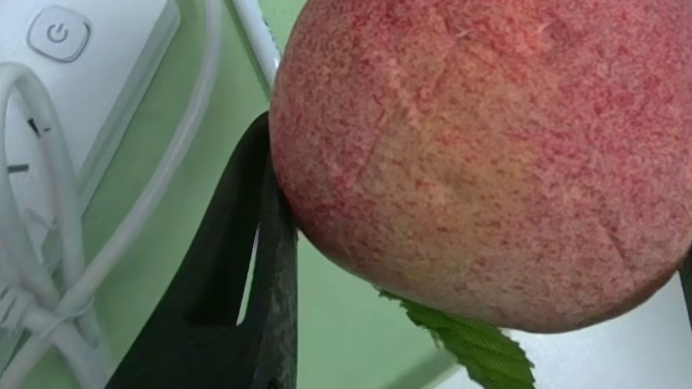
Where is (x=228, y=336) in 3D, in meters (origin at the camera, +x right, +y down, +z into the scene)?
(-0.014, 0.018, 0.086)

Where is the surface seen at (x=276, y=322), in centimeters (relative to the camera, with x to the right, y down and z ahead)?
(-0.9, 1.8, 9.5)

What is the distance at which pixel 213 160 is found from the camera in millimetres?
254

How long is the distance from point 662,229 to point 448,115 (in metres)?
0.03

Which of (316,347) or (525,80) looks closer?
(525,80)

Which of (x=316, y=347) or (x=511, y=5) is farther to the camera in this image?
(x=316, y=347)

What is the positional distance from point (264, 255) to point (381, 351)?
0.17 metres

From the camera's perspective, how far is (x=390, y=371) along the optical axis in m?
0.26

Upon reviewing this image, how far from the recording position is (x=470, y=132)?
0.273 ft

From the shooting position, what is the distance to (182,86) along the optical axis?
0.831 feet

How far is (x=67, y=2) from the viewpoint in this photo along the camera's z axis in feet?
0.72

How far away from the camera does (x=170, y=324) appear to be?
8.8cm

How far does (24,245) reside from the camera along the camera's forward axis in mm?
208

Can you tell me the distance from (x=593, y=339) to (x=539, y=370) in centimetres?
2.8

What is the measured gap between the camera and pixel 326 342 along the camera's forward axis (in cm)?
25.8

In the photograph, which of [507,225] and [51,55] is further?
[51,55]

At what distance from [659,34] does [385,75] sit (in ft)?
0.12

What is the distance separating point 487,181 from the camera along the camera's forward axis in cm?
8.4

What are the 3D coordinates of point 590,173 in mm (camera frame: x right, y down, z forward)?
(32, -3, 82)

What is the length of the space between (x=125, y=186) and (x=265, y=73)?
6.5cm

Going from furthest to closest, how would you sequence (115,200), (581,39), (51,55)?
(115,200), (51,55), (581,39)

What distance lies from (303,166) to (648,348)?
9.53 inches

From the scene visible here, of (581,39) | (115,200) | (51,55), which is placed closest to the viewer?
(581,39)
